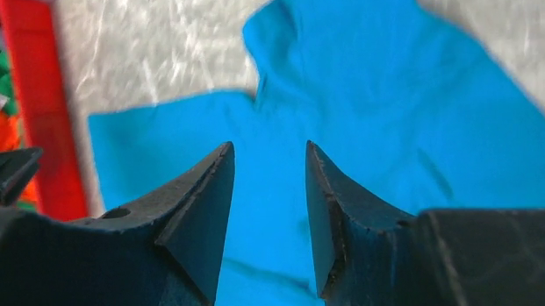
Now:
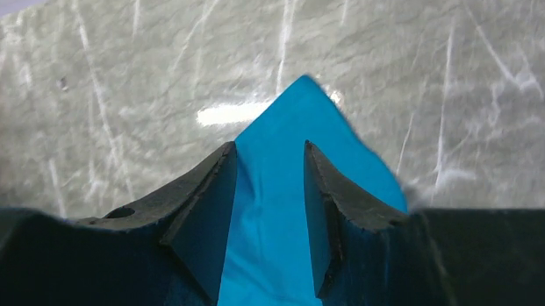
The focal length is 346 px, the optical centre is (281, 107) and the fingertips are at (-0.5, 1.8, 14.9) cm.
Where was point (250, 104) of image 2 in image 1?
out of view
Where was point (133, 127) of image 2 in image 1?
[203, 10]
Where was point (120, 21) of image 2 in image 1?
out of view
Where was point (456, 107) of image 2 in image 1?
out of view
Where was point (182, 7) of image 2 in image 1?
out of view
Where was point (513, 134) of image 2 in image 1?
out of view
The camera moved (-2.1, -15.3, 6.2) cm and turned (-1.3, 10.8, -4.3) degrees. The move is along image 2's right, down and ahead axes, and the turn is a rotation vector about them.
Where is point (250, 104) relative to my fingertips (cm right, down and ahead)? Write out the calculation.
Same point in image 1: out of view, so can't triangulate
Depth by eye: about 27.0 cm
Right of the camera = (x - centre x) * depth / focal length = (250 - 281) * 27.0 / 346 = -2.4 cm
Down from the camera = (y - centre y) * depth / focal length = (104 - 107) * 27.0 / 346 = -0.2 cm
From the fingertips = (right, down, depth) - fingertips = (-2.4, -0.2, 27.0) - (-0.5, 1.8, 14.9) = (-1.9, -2.0, 12.1) cm
Would the fingertips close on that exact spot? no
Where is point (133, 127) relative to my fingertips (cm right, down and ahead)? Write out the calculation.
Same point in image 1: (203, 10)
Lens distortion: small
With the camera's turn undone = (203, 10) rotated by (1.3, -10.8, 4.3) degrees = (138, -13)
Disparity in y = -13 - 127 = -140 px
Pixels from centre = -13 - 107 = -120 px
Depth = (focal length * move down - pixels from centre * move ahead) / disparity = (346 * (-15.3) - (-120) * 6.2) / (-140) = (-5293.8 - (-744)) / (-140) = -4549.8 / (-140) = 32.5 cm
Right of the camera = (x - centre x) * depth / focal length = (133 - 281) * 32.5 / 346 = -13.9 cm
Down from the camera = (y - centre y) * depth / focal length = (127 - 107) * 32.5 / 346 = 1.9 cm
From the fingertips = (right, down, depth) - fingertips = (-13.9, 1.9, 32.5) - (-0.5, 1.8, 14.9) = (-13.4, 0.1, 17.6) cm
Would the fingertips close on that exact spot? no
